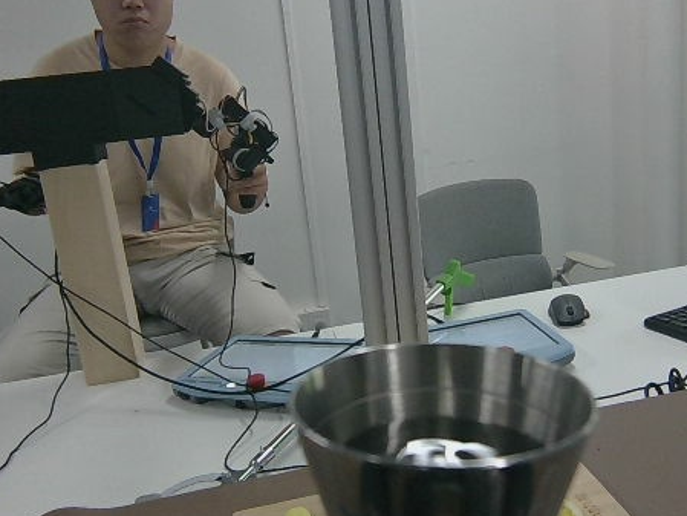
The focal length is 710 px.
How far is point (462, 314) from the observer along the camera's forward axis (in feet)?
4.544

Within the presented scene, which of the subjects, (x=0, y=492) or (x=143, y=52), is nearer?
(x=0, y=492)

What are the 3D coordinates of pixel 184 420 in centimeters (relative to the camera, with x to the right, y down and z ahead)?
(-24.8, 25.4, 112.9)

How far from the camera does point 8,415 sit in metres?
1.232

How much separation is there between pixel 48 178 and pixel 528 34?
2013 mm

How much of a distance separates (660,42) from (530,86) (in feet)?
1.611

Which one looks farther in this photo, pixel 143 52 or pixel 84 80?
pixel 143 52

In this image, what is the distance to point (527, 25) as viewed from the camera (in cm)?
266.3

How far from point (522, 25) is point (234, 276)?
1.667 metres

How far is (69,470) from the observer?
1.022m

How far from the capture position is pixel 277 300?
1.557 meters

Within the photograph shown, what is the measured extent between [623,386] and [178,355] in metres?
0.818

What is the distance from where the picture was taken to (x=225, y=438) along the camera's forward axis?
1055mm

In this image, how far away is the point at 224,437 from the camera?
41.77 inches

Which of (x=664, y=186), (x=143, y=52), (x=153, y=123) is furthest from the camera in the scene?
(x=664, y=186)

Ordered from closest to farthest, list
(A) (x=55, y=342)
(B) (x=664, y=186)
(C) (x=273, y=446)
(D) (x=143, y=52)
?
(C) (x=273, y=446) → (A) (x=55, y=342) → (D) (x=143, y=52) → (B) (x=664, y=186)

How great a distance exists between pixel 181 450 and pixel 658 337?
809 mm

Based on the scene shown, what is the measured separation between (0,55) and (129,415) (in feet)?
5.426

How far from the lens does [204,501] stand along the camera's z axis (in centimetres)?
71.6

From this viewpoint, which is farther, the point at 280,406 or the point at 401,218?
the point at 280,406

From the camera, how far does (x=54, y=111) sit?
1.195 m

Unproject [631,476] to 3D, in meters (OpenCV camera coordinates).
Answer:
(0.272, 0.207, 0.660)

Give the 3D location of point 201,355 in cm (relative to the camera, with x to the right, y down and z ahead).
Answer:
(-27.1, 18.7, 137.7)
